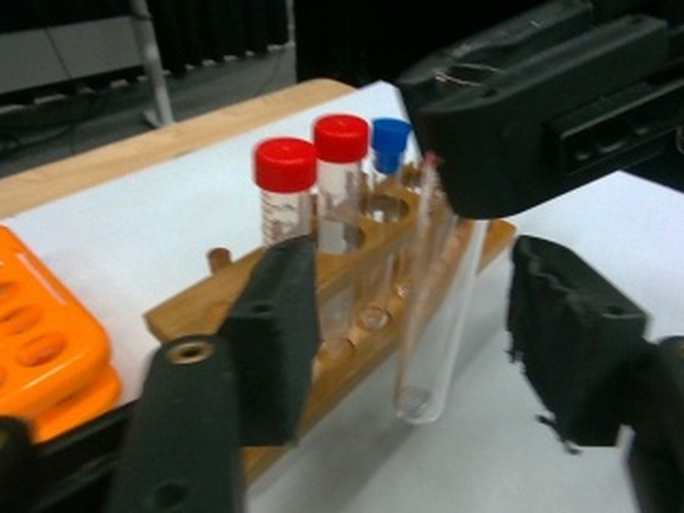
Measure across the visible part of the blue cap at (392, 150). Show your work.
Physical span ≈ 2.2 cm
Edges: (392, 118), (392, 172)
Span in the image = 172 - 118 = 54 px
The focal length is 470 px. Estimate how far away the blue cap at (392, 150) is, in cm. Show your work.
Distance = focal length × physical span / span in the image = 470 × 2.2 / 54 = 19.1 cm
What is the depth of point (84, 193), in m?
0.349
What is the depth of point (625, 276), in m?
0.315
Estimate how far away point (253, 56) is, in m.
2.397
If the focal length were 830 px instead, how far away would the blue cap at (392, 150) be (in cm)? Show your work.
Distance = focal length × physical span / span in the image = 830 × 2.2 / 54 = 33.8 cm
